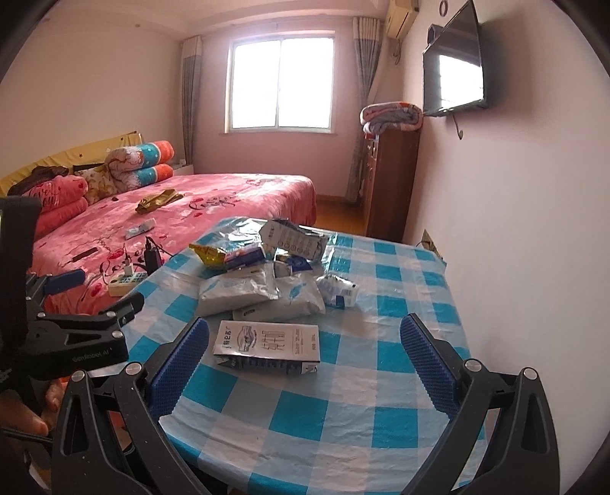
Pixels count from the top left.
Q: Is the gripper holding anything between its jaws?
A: No, nothing is gripped.
Q: Pixel x=327, y=304 — depth? (in mm) Leave out the unit.
A: 386
Q: Which one is more in the foreground, the crumpled wrapper at x=337, y=291 or the point at x=267, y=348?
A: point at x=267, y=348
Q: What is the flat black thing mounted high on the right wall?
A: It is a flat-screen TV.
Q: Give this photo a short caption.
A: Packages on a checkered table in a bedroom
